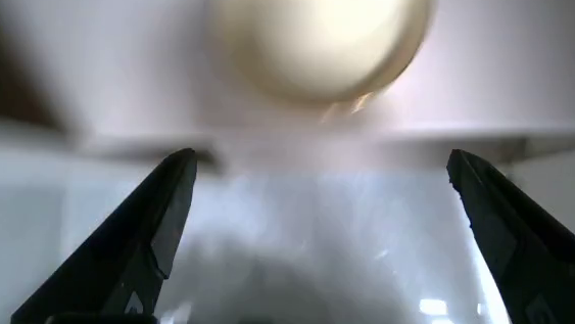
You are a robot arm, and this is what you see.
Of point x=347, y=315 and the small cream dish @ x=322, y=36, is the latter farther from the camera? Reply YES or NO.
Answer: NO
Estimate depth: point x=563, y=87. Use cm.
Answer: 22 centimetres
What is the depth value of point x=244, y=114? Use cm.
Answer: 26 centimetres
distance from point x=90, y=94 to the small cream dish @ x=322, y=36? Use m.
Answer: 0.19 metres
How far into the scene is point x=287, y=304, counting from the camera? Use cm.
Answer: 65 centimetres
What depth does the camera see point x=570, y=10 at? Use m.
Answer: 0.22 metres
